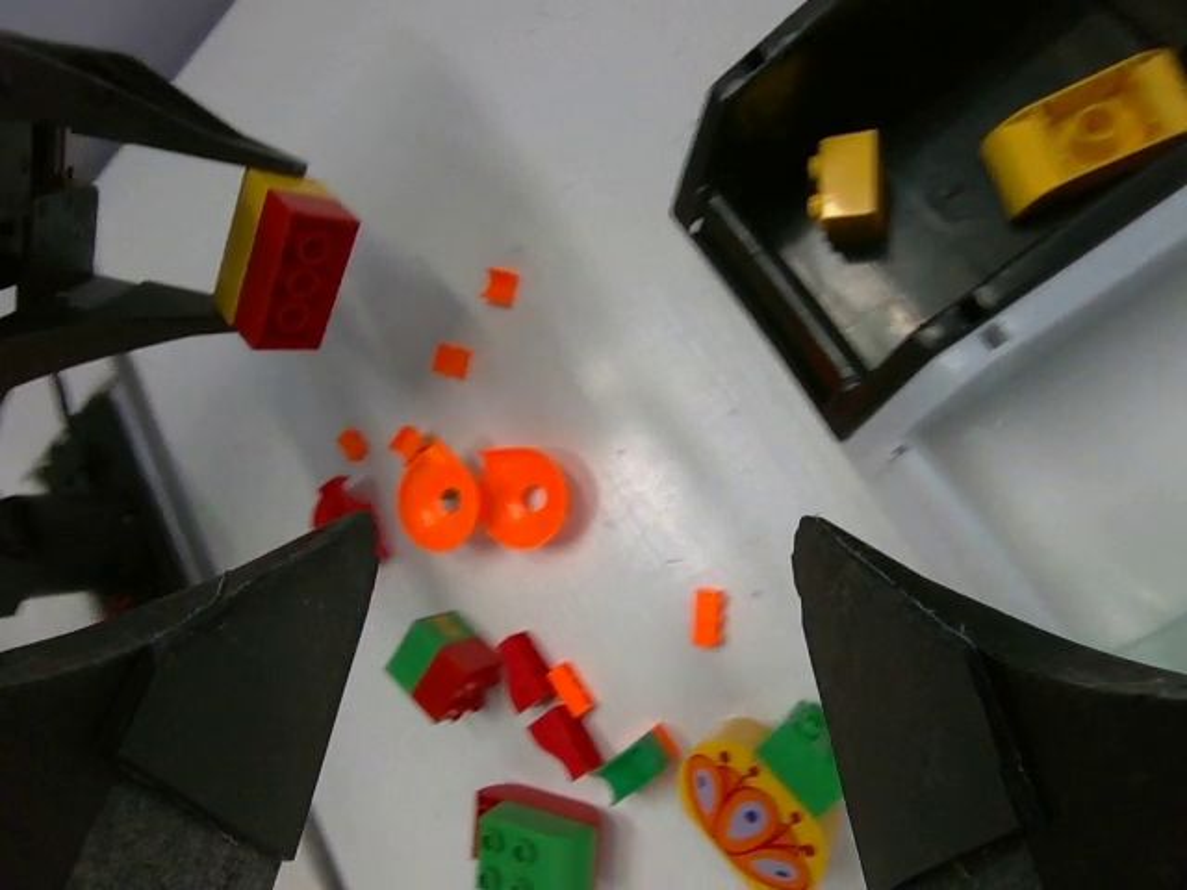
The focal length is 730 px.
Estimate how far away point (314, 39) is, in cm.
44.7
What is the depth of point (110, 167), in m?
0.527
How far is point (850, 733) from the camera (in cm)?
11.5
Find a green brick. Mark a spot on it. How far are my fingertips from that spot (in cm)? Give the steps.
Where the fingertips would meet: at (582, 532), depth ≈ 14.9 cm
Green brick: at (533, 848), depth ≈ 30.3 cm
Forward = object depth - fingertip depth = 30.3 - 14.9 = 15.4 cm
Right of the fingertips ≈ -2.6 cm
Down from the fingertips ≈ 15.2 cm
Total distance = √(forward² + right² + down²) = √(15.4² + (-2.6)² + 15.2²) = 21.8 cm
